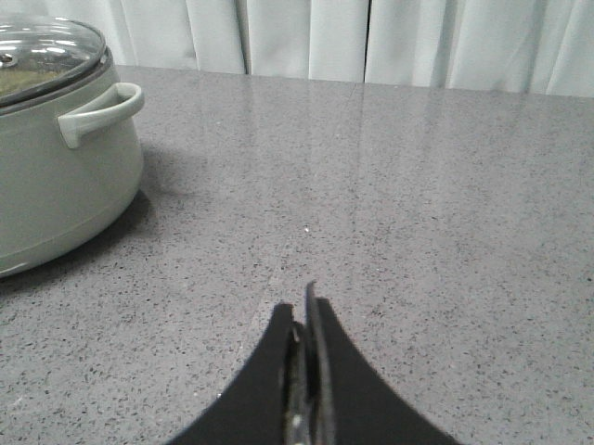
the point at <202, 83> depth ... 73.4 cm
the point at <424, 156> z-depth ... 52.0 cm
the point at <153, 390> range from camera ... 27.7 cm
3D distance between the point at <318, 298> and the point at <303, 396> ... 23.8 cm
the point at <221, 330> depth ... 31.4 cm
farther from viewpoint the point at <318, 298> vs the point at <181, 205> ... the point at <181, 205>
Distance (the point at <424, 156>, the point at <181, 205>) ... 27.4 cm
